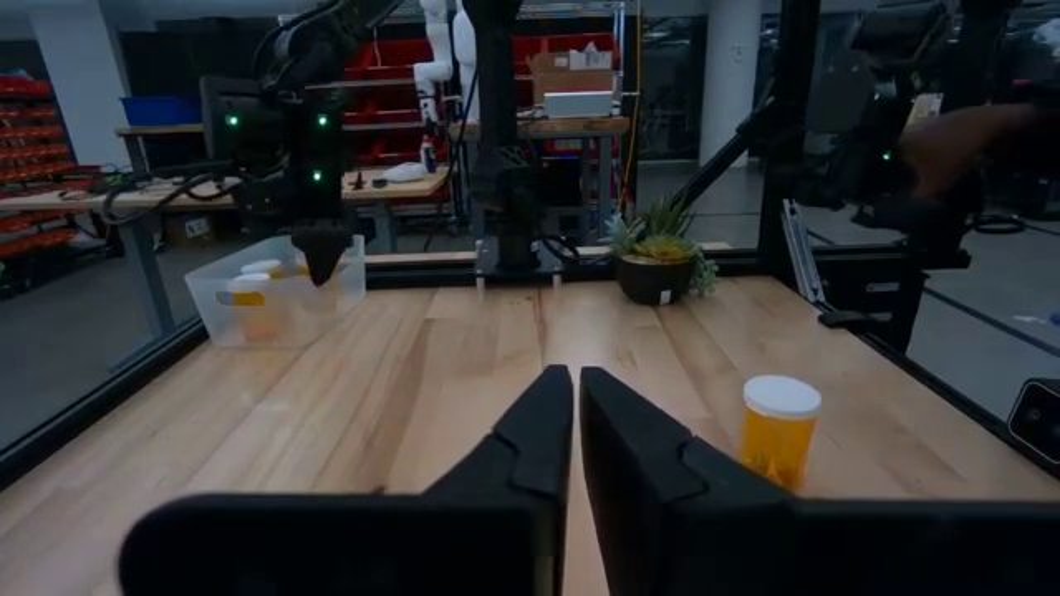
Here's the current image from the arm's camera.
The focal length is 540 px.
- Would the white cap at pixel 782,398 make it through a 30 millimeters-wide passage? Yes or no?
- no
